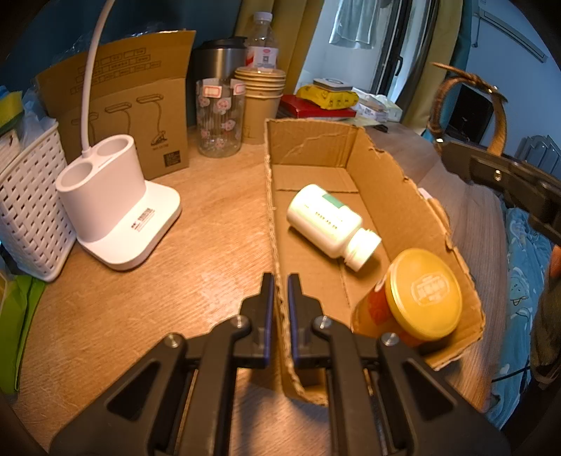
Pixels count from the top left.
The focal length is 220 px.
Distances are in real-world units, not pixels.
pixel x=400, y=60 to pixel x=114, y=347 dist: 1.373 m
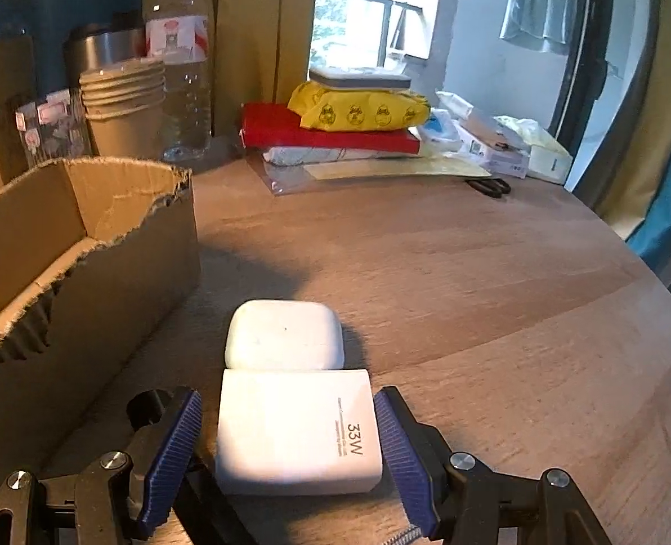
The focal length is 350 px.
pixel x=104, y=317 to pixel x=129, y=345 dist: 0.029 m
